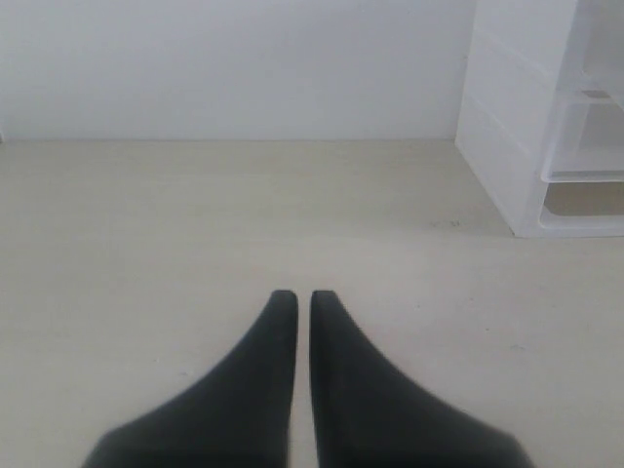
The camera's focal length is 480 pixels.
Q1. Work out how far point (458,236) is from the camera's viewpoint. (in cm)
A1. 45.3 cm

Q2. What's the depth of point (303,286) in this frame, in cm?
A2. 39.6 cm

Q3. What's the distance to point (514,152) from the camera position, in cm?
A3. 46.3 cm

Q4. Camera distance of point (389,292), in cm?
A4. 38.8 cm

Q5. Camera-wise, point (559,452) or point (181,16), which is closer?
A5. point (559,452)

Q6. Give the depth of point (56,166) relative to the camera. (in cm)
A6. 59.8 cm

